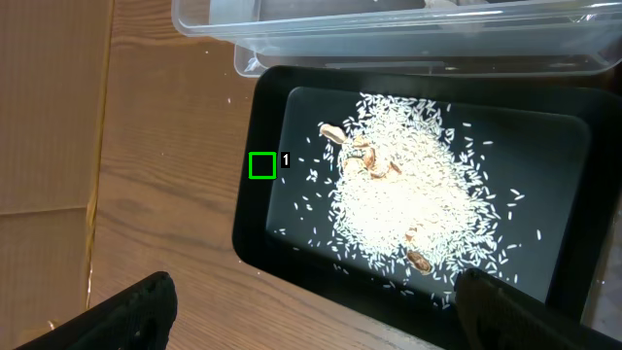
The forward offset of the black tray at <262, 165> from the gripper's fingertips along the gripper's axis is 9 in.
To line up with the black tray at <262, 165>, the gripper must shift left.
